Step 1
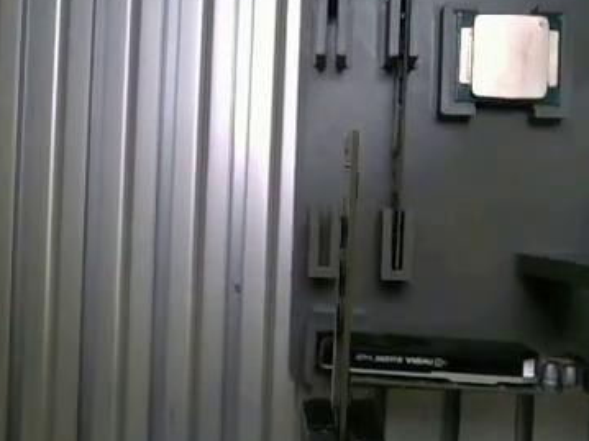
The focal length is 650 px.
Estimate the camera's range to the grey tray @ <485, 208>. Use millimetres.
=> It's 335mm away.
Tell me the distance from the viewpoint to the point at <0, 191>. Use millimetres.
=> It's about 352mm away.
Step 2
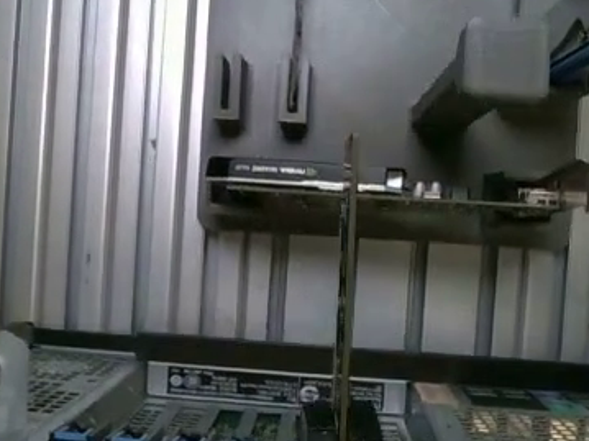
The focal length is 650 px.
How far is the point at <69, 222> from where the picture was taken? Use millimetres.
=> Roughly 373mm.
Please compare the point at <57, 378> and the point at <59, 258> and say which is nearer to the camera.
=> I'd say the point at <57, 378>.
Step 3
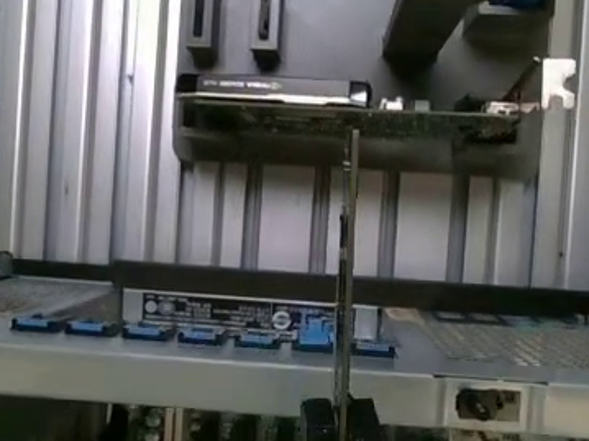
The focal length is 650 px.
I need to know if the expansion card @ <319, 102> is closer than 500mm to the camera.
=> yes
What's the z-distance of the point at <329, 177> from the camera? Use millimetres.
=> It's roughly 374mm from the lens.
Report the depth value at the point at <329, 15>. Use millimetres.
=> Estimated at 363mm.
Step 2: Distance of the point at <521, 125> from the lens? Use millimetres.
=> About 355mm from the camera.
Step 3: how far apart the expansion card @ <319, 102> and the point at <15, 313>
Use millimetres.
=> That's roughly 158mm.
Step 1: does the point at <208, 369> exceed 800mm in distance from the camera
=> no
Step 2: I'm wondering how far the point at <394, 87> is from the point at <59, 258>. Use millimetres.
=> It's about 214mm.
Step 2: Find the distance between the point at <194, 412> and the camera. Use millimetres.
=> That's 332mm.
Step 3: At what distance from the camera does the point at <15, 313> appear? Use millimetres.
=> I'd say 259mm.
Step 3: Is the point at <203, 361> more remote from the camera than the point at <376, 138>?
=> no
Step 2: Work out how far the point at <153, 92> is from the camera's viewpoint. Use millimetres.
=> It's 371mm away.
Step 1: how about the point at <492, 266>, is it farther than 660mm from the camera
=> no
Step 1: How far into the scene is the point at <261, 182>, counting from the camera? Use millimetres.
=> About 349mm.
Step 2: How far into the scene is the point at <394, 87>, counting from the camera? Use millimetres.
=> Estimated at 356mm.
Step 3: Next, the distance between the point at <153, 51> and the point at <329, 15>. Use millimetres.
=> About 104mm.
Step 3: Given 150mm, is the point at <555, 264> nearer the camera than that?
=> no
